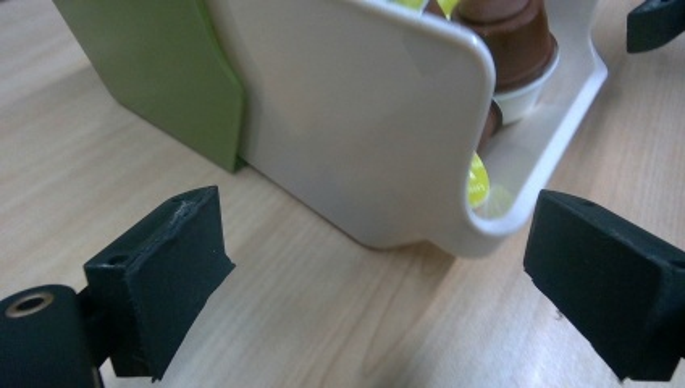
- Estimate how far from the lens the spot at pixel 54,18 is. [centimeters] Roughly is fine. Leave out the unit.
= 32
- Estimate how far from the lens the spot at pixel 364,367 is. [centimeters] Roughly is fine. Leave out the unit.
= 14
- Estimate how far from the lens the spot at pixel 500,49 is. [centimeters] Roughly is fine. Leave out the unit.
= 15
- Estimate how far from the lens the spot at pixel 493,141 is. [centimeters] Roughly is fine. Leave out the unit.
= 18
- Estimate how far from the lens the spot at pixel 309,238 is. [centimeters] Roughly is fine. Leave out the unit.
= 17
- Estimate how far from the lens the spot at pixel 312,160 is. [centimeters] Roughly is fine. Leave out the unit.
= 15
